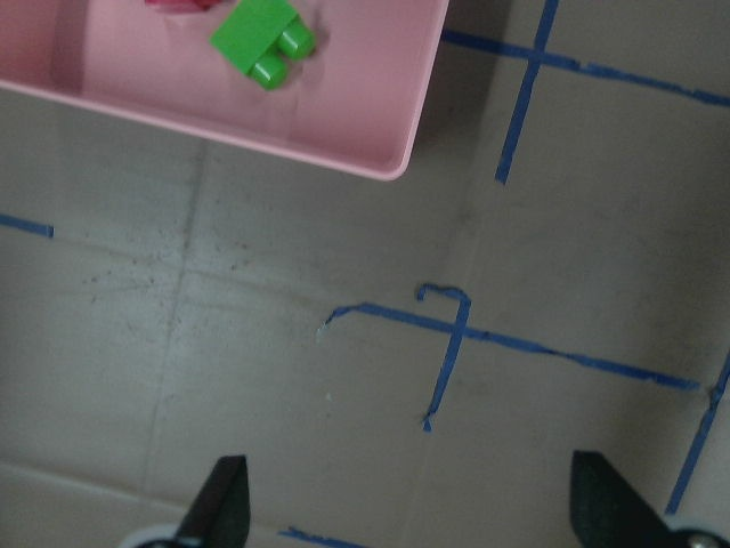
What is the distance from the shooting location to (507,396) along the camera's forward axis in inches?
18.92

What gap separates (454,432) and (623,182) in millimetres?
263

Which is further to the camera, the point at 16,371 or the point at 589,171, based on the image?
the point at 16,371

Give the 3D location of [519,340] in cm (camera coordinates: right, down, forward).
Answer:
(13.5, 5.9, 47.0)

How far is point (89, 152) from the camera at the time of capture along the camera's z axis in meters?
0.459

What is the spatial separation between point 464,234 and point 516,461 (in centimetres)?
21.8

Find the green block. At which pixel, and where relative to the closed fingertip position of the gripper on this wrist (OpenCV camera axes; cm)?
[257, 34], offset (-9.5, -23.8, 23.9)

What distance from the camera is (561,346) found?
1.539 ft

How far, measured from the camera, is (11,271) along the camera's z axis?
48.3cm

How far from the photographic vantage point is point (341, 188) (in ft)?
1.488

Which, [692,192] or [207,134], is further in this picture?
[692,192]

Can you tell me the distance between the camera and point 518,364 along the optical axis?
47.4cm

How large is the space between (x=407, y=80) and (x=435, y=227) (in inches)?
4.84

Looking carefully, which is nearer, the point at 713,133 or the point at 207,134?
the point at 207,134

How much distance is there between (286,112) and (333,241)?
0.115m

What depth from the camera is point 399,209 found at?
1.490 feet

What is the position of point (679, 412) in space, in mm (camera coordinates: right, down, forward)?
(280, 125, 475)

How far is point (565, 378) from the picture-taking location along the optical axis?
47.5 cm
